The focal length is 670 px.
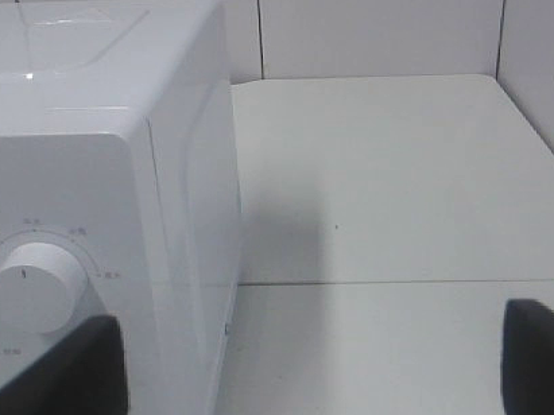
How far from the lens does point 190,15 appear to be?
0.426 meters

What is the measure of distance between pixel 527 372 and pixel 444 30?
880 millimetres

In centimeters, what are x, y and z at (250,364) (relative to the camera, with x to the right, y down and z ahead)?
(-1.9, 11.4, 49.7)

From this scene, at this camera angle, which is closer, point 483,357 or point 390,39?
point 483,357

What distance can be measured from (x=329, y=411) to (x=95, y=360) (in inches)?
14.73

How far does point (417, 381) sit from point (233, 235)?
0.174 m

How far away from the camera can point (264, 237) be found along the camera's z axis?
2.111ft

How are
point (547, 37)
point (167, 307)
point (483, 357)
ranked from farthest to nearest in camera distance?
point (547, 37), point (483, 357), point (167, 307)

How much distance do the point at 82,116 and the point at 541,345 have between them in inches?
8.64

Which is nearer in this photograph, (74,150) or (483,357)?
(74,150)

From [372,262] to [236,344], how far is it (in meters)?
0.151

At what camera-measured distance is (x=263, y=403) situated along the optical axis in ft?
1.529

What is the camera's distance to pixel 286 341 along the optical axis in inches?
20.34

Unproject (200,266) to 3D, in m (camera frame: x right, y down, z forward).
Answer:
(-0.045, 0.034, 0.397)

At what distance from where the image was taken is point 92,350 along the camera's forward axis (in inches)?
4.12

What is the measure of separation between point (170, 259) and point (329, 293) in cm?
25.7

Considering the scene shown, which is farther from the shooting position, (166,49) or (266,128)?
(266,128)

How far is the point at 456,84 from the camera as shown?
99.6 centimetres

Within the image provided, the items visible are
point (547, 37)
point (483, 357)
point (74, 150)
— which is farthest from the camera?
point (547, 37)

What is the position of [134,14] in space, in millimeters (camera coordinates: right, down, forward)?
(-91, -123, 429)

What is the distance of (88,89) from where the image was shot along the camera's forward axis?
0.991 feet

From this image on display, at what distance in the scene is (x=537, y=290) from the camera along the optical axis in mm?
554

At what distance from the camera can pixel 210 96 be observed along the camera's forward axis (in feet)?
1.430
